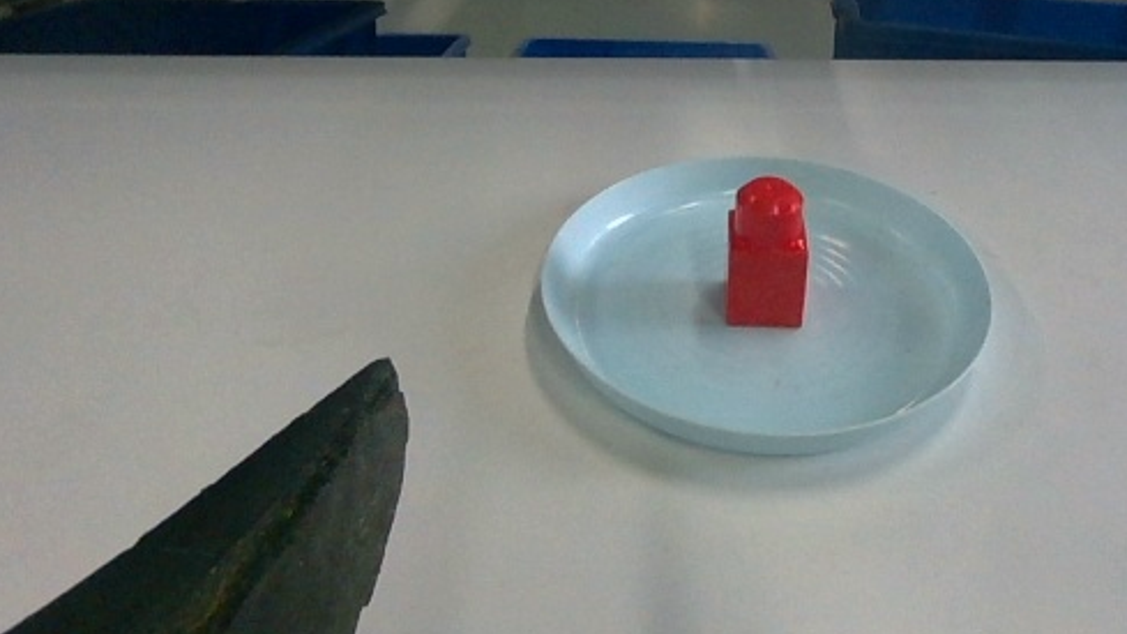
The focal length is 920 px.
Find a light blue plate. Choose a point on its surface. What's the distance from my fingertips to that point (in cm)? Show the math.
Where the fingertips would meet: pixel (780, 395), depth ≈ 10.1 cm
Light blue plate: pixel (644, 333), depth ≈ 36.7 cm
Ahead = object depth − fingertip depth = 36.7 − 10.1 = 26.6 cm
Right of the fingertips ≈ -3.1 cm
Down from the fingertips ≈ 3.5 cm
Straight-line distance = √(ahead² + right² + down²) = √(26.6² + (-3.1)² + 3.5²) = 27.0 cm
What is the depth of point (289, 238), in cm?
42.5
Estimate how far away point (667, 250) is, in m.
0.411
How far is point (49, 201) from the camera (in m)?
0.447
